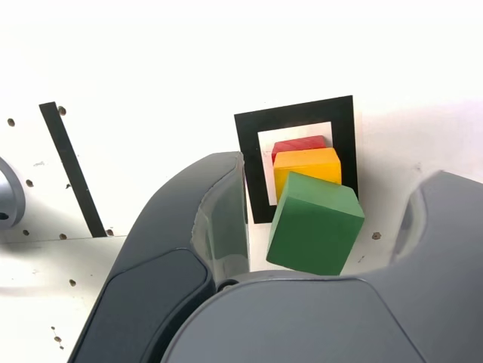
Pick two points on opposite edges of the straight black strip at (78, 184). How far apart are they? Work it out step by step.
Real span ≈ 14.9 cm
Edge pixels: (46, 103), (99, 236)
Span in the image = sqrt((99 - 46)^2 + (236 - 103)^2) = 143 px
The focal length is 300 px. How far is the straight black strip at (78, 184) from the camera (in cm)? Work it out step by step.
Distance from the camera = focal length * real span / span in the image = 300 * 14.9 / 143 = 31.3 cm
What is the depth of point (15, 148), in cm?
31.0
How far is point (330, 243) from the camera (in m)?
0.151
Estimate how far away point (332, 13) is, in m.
0.215
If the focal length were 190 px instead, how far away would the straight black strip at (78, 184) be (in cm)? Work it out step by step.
Distance from the camera = focal length * real span / span in the image = 190 * 14.9 / 143 = 19.8 cm
